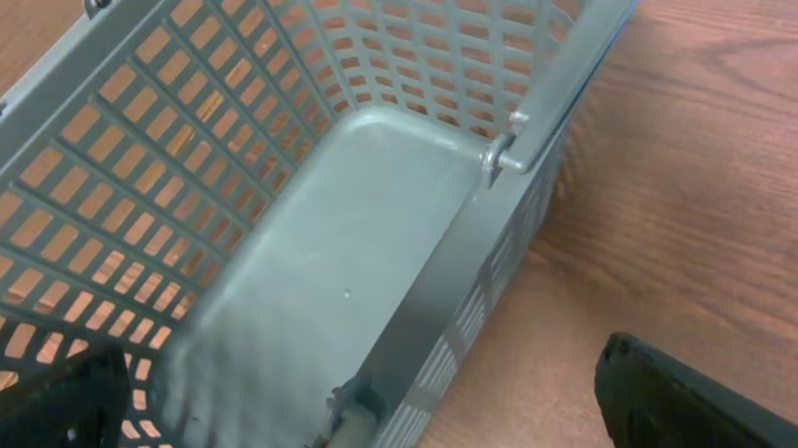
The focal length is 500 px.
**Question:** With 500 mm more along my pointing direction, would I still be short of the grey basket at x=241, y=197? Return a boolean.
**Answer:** False

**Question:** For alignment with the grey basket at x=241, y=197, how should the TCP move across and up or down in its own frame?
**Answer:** Left: 4.4 in and down: 5.7 in.

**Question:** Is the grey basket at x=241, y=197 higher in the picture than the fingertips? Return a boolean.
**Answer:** True.

